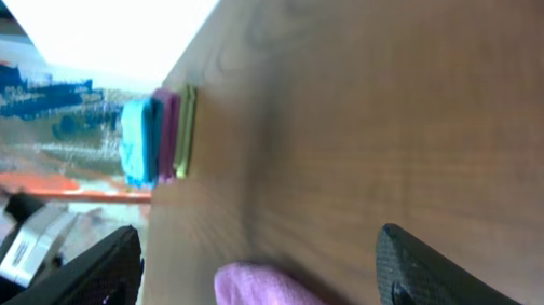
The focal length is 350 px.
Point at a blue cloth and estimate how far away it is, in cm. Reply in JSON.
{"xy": [143, 112], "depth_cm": 56.2}
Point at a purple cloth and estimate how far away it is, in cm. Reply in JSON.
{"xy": [168, 98], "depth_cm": 57.8}
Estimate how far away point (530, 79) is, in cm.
11.5
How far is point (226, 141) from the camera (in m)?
0.410
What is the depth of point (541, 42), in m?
0.113
